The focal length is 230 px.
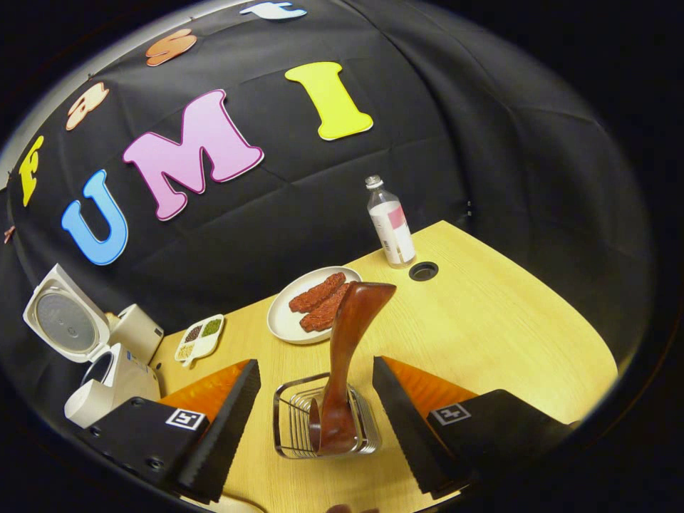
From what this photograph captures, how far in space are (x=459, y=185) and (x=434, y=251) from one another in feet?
1.377

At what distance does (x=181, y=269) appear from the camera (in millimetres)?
558

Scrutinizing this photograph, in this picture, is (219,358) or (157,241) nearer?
(219,358)

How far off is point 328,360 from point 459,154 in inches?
29.14

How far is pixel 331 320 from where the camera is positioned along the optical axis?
35.5 cm

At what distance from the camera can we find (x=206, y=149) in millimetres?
449

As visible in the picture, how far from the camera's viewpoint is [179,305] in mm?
600

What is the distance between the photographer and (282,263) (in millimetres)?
629

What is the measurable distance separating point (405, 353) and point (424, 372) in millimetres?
162

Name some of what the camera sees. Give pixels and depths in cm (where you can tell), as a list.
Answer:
- wire chopstick holder (295,425)
- small bottle (390,224): 37.7 cm
- wooden spoon (348,356)
- wooden table (497,328): 22.0 cm

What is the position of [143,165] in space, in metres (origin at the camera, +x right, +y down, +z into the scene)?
(-0.538, -0.301, 0.400)

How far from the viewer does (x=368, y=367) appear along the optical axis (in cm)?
25.9

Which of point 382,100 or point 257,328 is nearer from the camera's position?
point 257,328

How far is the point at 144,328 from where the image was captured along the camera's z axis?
1.574ft

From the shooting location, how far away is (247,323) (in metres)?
0.463

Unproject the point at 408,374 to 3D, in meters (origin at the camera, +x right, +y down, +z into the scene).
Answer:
(0.040, 0.075, 0.110)

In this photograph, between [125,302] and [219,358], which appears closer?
[219,358]

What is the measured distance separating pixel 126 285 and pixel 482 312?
966mm
